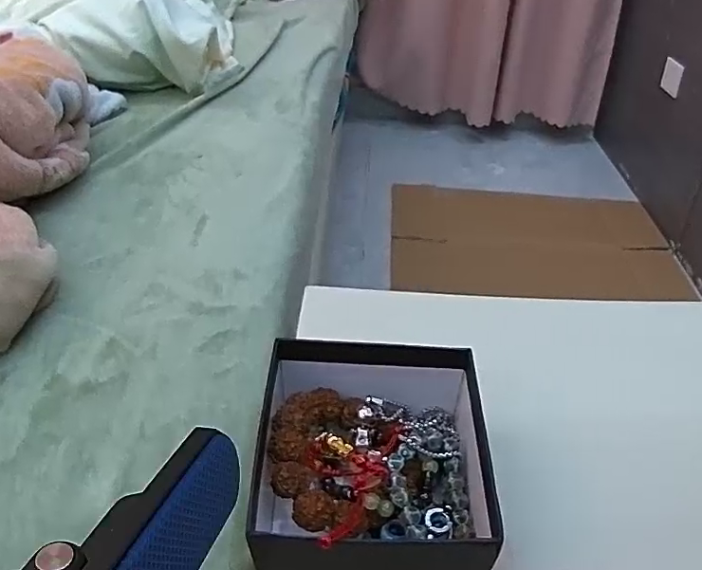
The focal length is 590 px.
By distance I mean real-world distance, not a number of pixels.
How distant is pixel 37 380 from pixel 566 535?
32.8 cm

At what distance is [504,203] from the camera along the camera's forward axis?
1.389 metres

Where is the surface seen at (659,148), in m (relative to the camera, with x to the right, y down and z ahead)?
(0.762, -0.345, 1.285)

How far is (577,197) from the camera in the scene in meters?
1.416

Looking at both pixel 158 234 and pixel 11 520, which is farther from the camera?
pixel 158 234

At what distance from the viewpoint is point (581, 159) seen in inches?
63.06

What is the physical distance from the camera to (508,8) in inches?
57.10

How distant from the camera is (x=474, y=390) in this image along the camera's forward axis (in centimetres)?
27.7

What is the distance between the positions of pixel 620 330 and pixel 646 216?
3.717ft

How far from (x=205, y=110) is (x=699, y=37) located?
1.095m

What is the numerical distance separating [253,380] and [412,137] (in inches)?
55.96

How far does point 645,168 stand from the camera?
136.8 centimetres

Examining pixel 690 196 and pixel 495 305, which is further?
pixel 690 196

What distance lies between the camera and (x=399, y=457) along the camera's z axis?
0.267 m

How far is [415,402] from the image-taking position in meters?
0.318

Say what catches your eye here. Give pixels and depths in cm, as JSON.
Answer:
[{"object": "bed", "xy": [142, 266], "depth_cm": 44.2}, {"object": "open black box", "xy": [375, 560], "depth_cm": 21.6}, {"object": "white table", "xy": [665, 504], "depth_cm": 27.5}]

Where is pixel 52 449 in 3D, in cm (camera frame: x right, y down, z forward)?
(-17.8, 9.4, 30.0)

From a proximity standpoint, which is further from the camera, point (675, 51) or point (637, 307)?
point (675, 51)
